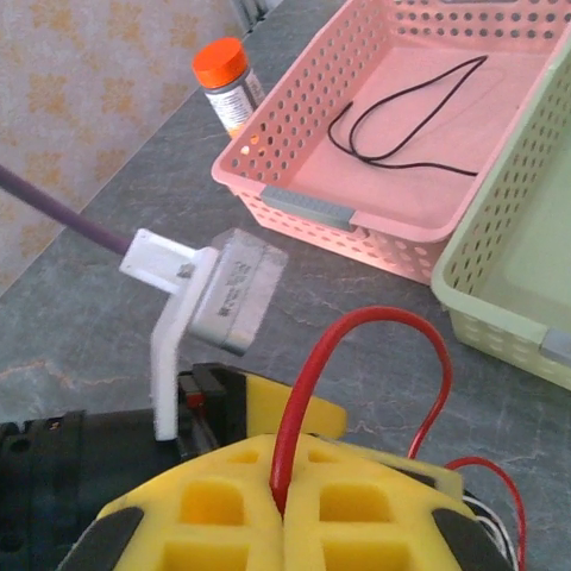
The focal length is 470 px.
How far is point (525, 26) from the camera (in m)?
0.420
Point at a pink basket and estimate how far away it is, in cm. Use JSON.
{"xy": [307, 173], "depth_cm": 45.9}
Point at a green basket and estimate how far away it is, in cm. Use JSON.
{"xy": [526, 280], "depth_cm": 32.2}
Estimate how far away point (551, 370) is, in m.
0.267
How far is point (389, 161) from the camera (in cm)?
42.8
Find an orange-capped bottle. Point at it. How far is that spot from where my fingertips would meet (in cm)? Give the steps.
Where the fingertips would meet: pixel (288, 456), depth ≈ 9.3 cm
Orange-capped bottle: pixel (223, 70), depth ≈ 42.7 cm
Forward = object depth − fingertip depth = 42.7 − 9.3 = 33.4 cm
Right of the fingertips ≈ -5.9 cm
Down from the fingertips ≈ -22.9 cm
Straight-line distance = √(forward² + right² + down²) = √(33.4² + (-5.9)² + (-22.9)²) = 40.9 cm
